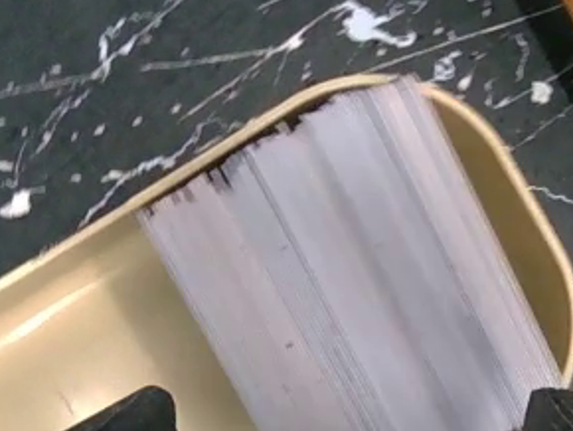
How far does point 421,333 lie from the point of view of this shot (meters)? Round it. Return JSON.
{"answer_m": 0.17}

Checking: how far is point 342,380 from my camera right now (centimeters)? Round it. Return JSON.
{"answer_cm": 17}

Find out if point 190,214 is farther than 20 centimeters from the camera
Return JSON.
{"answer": false}

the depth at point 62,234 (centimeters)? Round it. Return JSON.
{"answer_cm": 23}

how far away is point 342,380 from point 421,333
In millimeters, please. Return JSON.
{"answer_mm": 20}

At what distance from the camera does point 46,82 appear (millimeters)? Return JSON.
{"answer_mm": 229}

